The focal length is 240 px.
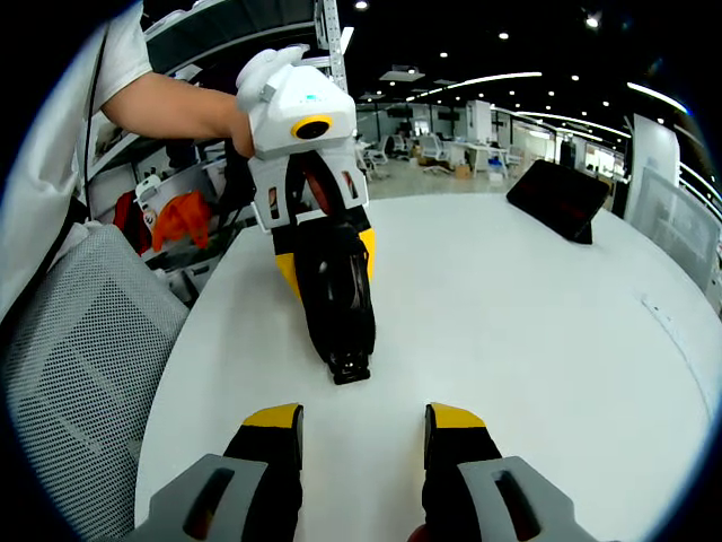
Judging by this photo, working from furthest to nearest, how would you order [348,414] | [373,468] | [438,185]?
[438,185] > [348,414] > [373,468]

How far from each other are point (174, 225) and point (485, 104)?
233.67 inches

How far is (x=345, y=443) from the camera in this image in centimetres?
12.2

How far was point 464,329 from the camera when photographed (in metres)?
0.186

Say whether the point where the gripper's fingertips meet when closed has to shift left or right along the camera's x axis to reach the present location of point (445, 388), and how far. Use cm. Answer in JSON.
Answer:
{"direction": "right", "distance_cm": 5.0}

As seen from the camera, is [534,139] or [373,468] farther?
[534,139]

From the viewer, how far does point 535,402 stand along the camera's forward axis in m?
0.120

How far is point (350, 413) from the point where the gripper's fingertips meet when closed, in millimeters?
27

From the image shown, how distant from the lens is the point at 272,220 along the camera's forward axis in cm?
18.1

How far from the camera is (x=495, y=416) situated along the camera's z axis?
0.397ft

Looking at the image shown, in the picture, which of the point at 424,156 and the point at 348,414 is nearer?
the point at 348,414

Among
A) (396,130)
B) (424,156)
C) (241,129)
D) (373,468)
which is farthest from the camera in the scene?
(396,130)

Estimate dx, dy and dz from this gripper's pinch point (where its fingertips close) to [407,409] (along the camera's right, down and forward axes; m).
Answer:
(0.024, 0.017, 0.012)

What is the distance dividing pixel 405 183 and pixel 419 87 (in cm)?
313.1

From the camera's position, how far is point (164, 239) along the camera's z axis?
2.624 feet

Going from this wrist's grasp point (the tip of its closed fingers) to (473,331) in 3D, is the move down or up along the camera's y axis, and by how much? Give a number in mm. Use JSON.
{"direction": "up", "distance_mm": 25}

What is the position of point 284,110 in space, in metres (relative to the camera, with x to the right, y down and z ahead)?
(-0.048, -0.106, 0.108)

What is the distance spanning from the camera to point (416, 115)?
4452 mm

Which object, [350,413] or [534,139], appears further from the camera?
[534,139]

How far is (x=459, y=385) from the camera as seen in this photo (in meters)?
0.145

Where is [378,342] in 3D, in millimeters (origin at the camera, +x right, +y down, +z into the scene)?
(11, 44, 185)

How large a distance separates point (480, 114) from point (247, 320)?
591.7cm

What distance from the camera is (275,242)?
7.33 inches

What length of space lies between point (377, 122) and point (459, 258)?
225.25 inches

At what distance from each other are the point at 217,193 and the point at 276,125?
4.080ft

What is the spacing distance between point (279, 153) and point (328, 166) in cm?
4.7

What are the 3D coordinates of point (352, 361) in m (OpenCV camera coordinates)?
(-0.008, 0.050, 0.154)
